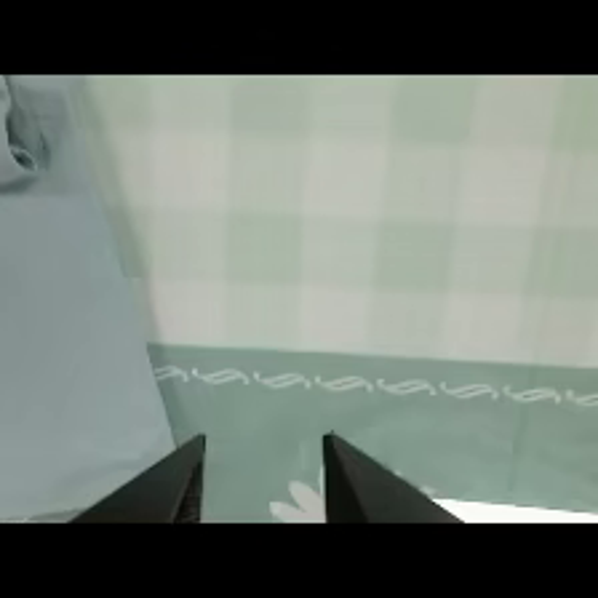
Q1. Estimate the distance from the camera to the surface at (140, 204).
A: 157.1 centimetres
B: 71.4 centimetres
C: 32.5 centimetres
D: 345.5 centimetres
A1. C

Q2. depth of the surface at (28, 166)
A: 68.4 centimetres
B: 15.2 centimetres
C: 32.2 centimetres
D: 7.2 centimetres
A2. C

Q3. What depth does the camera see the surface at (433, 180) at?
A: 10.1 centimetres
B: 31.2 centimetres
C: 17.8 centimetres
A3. B

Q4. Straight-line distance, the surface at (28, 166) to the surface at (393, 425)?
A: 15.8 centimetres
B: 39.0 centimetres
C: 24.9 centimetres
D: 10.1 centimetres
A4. C

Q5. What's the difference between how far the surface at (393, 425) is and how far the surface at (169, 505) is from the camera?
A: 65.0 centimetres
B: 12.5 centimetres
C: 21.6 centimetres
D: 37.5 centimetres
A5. C

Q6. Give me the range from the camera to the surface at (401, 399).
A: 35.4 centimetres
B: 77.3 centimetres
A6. A

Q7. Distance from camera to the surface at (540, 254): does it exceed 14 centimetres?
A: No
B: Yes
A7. B

